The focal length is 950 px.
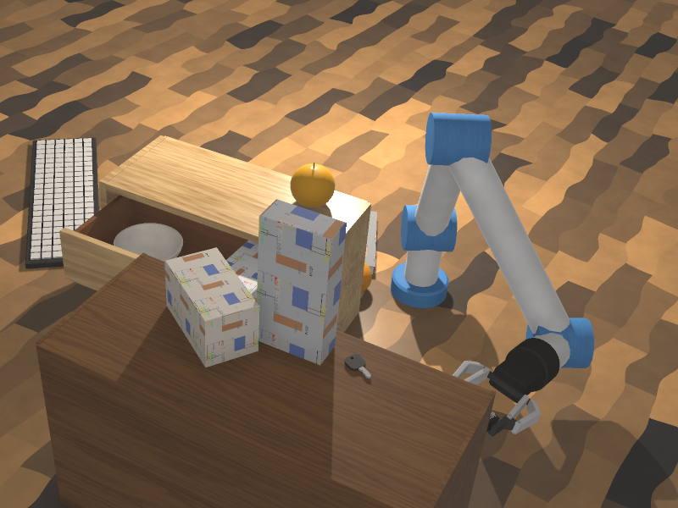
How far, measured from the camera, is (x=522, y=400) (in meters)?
1.309

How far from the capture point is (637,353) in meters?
1.624

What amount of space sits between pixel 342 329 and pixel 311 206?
0.241 m

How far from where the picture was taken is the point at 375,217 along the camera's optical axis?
186.0cm

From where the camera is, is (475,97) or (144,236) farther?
(475,97)

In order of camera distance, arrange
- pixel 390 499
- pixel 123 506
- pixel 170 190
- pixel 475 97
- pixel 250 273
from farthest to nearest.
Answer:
pixel 475 97
pixel 170 190
pixel 250 273
pixel 123 506
pixel 390 499

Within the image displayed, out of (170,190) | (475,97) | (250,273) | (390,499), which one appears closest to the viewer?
(390,499)

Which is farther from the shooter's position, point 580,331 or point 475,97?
point 475,97

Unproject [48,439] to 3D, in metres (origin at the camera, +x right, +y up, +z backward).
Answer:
(-0.421, -0.270, -1.376)

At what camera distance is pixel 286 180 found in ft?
5.106

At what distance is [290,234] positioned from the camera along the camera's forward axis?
1.037m

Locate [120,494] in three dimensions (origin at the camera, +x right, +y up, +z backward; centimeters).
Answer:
(-27.7, -30.6, -120.5)

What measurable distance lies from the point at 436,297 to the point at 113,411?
71.1 cm

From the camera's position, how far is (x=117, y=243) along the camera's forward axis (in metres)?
1.516

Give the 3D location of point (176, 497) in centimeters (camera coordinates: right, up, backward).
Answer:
(-19.6, -29.5, -114.7)

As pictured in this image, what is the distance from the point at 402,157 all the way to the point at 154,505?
111.3cm

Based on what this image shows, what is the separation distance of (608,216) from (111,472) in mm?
1197

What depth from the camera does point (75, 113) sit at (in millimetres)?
2138

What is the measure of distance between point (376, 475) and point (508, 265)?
1.712 feet

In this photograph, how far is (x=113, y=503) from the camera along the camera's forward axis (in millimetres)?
1225

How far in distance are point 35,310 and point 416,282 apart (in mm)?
653

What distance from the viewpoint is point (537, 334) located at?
1443 millimetres

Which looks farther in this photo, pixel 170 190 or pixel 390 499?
pixel 170 190
